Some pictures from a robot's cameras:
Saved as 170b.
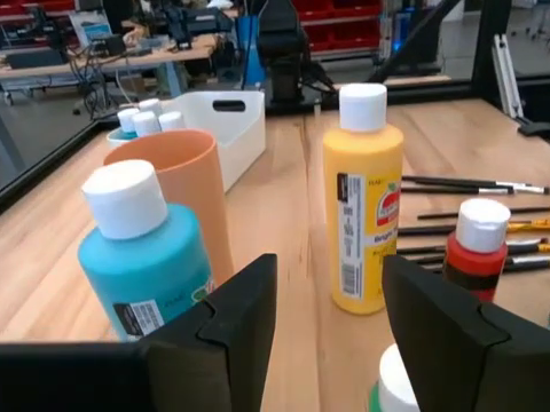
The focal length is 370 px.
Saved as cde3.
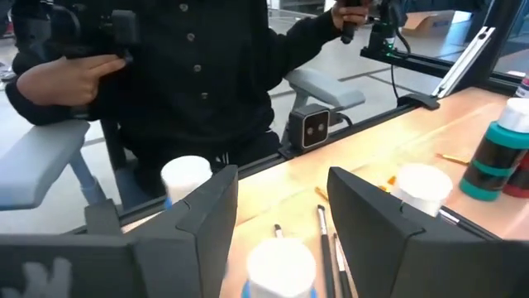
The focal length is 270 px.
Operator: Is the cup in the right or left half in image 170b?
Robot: left
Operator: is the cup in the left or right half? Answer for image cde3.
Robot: right
